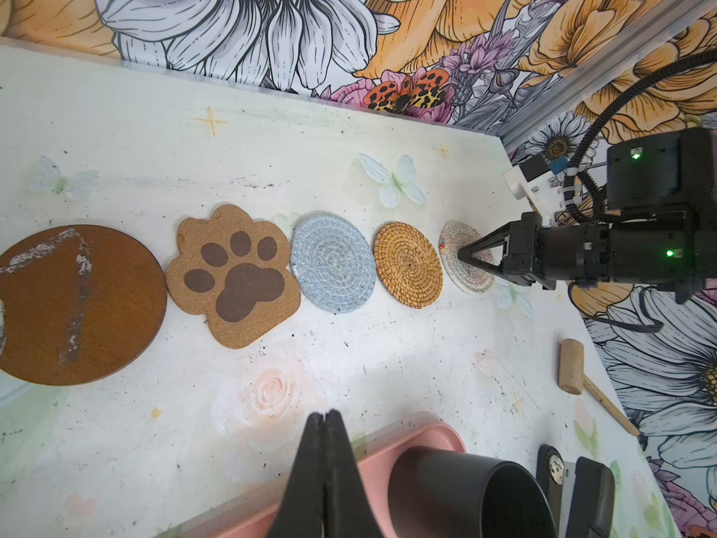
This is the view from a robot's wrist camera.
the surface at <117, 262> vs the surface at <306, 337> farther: The surface at <306, 337>.
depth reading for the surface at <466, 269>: 451 millimetres.
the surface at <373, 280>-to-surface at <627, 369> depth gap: 251 millimetres.
